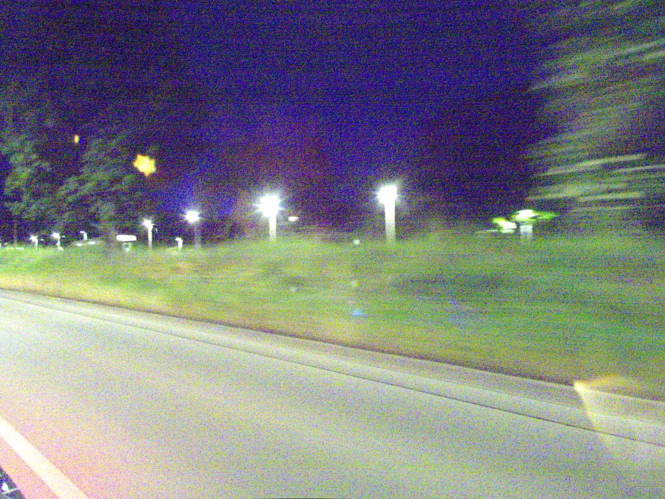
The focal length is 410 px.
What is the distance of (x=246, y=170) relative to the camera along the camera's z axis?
33701mm

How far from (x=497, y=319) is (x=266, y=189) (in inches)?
1142

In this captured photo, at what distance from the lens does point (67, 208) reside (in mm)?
18297

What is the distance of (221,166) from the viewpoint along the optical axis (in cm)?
3960

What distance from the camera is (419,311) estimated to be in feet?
22.0

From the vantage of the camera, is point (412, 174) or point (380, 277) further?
point (412, 174)

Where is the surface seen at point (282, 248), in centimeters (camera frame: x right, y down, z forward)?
(-126, -3, 1046)

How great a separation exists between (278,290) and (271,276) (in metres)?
0.69

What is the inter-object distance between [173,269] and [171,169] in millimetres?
4145

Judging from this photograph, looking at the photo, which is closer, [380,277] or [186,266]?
[380,277]

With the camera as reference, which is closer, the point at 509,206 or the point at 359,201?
the point at 509,206

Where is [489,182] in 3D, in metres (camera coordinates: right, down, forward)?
(9.34, -3.88, 25.45)

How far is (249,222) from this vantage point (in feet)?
131

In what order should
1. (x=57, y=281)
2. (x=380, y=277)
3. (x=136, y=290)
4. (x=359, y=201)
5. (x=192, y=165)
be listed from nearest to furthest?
1. (x=380, y=277)
2. (x=136, y=290)
3. (x=57, y=281)
4. (x=192, y=165)
5. (x=359, y=201)

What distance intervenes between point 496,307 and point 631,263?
1.98 metres

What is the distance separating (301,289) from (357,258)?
1320 millimetres

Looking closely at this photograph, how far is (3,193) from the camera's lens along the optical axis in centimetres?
1836

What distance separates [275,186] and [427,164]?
13.6 metres

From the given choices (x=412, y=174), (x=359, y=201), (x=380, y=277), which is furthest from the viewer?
(x=359, y=201)

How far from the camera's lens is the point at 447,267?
25.1 feet

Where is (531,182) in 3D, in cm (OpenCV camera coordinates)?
(1139, -374, 2466)

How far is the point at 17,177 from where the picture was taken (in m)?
18.5

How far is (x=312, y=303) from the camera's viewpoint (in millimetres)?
7188
